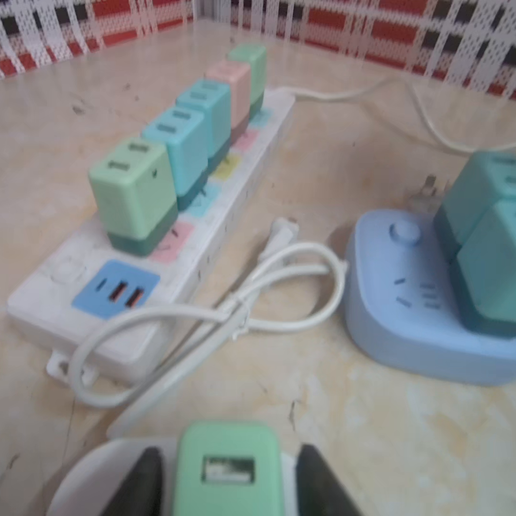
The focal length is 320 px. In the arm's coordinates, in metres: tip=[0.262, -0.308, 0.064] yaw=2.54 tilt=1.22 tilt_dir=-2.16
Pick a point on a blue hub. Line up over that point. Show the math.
Blue hub: at (408, 336)
Spot straight below the gripper: (229, 510)
Offset right in the image ≈ 0.088 m
Offset up in the image ≈ 0.062 m
Image right, in the arm's axes = (cos(yaw), sin(yaw)) = (cos(2.54), sin(2.54)) = (-0.824, 0.566)
Image up, in the arm's axes = (-sin(yaw), cos(yaw)) = (-0.566, -0.824)
Move = offset right · image right + offset up · image up = 0.088 · (-0.824, 0.566) + 0.062 · (-0.566, -0.824) = (-0.108, -0.001) m
Goal = tip + move = (0.262, -0.308) + (-0.108, -0.001) = (0.154, -0.309) m
Distance to move = √((-0.108)² + (-0.001)²) = 0.108 m
Lined up to begin with (within 0.02 m)? 0.108 ≥ 0.02, so no
